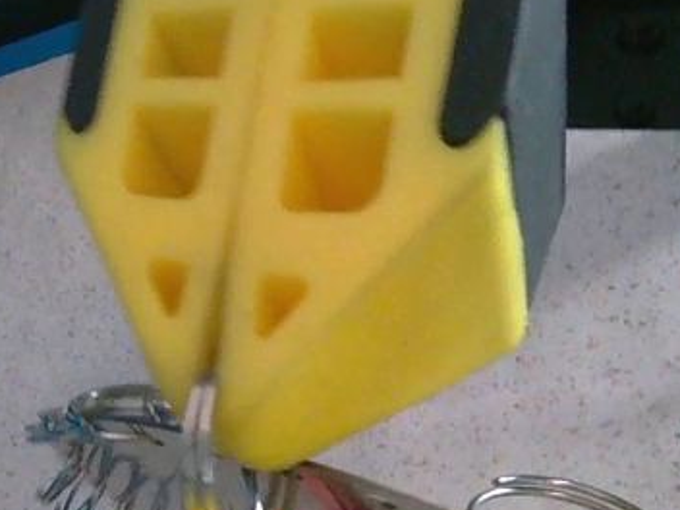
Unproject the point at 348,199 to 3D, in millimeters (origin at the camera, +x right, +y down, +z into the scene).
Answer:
(1, -6, 80)

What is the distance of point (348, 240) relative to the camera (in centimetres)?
6.9

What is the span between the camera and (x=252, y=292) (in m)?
0.071

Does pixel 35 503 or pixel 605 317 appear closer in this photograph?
pixel 605 317

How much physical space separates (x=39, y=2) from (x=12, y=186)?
0.239 metres

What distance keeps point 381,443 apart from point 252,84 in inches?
12.59

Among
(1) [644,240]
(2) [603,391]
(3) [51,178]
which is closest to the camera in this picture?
(2) [603,391]

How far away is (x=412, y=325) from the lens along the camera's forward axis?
7.4 cm

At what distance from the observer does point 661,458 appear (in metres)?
0.331

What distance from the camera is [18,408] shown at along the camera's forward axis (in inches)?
18.45

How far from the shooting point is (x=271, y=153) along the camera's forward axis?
0.243ft

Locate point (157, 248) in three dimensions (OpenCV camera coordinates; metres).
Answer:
(-0.019, -0.001, 0.076)

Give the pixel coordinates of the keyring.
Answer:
(201,474)

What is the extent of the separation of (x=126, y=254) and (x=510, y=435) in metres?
0.311

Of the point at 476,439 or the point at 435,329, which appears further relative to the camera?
the point at 476,439

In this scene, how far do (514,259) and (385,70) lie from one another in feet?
0.076

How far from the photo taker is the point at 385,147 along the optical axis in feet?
0.244

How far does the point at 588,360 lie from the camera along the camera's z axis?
1.208 ft
